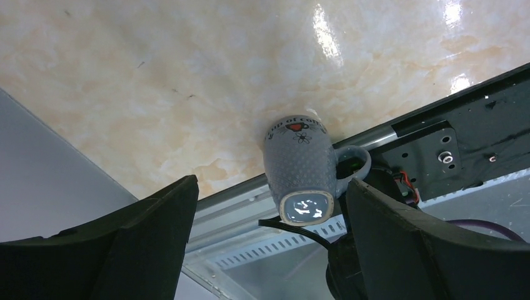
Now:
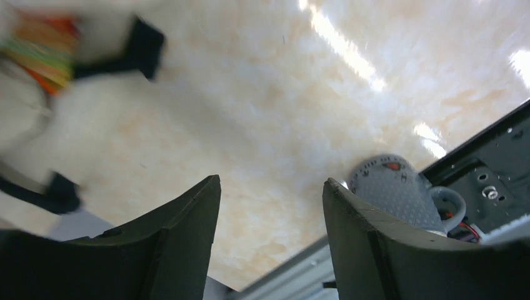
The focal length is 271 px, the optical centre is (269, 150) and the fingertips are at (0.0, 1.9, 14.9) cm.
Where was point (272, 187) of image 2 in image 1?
[230, 94]
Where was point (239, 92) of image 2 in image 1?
out of view
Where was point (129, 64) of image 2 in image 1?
out of view
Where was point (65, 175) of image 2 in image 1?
out of view
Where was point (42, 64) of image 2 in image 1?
out of view
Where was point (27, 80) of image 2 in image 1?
out of view
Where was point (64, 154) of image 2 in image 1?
out of view
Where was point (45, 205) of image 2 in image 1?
out of view
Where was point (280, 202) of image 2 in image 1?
[235, 116]
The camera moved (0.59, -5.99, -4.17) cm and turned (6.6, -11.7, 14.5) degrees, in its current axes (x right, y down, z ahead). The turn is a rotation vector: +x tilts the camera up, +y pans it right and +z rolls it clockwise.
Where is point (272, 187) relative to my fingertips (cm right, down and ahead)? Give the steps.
Match in image 1: (230, 94)
Lens distortion: small
Without the rotation = (230, 94) rotated by (-6.6, 11.7, -14.5) degrees = (277, 130)
Disparity in y = 130 - 187 = -57 px
Pixels from centre = 130 - 150 = -20 px
Depth = (focal length * move down - pixels from centre * move ahead) / disparity = (271 * (-5.99) - (-20) * (-4.17)) / (-57) = (-1623.29 - 83.4) / (-57) = -1706.69 / (-57) = 29.9 cm
Right of the camera = (x - centre x) * depth / focal length = (272 - 269) * 29.9 / 271 = 0.3 cm
Down from the camera = (y - centre y) * depth / focal length = (187 - 150) * 29.9 / 271 = 4.1 cm
From the fingertips = (right, down, depth) - fingertips = (0.3, 4.1, 29.9) - (0.0, 1.9, 14.9) = (0.3, 2.2, 15.0) cm
Would the fingertips close on that exact spot? no
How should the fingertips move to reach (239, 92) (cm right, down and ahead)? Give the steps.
Match in image 1: out of view, so can't triangulate
Depth ~ 24.3 cm
Right of the camera = (x - centre x) * depth / focal length = (239 - 269) * 24.3 / 271 = -2.7 cm
Down from the camera = (y - centre y) * depth / focal length = (92 - 150) * 24.3 / 271 = -5.2 cm
From the fingertips = (right, down, depth) - fingertips = (-2.7, -5.2, 24.3) - (0.0, 1.9, 14.9) = (-2.7, -7.1, 9.4) cm
Would the fingertips close on that exact spot? no
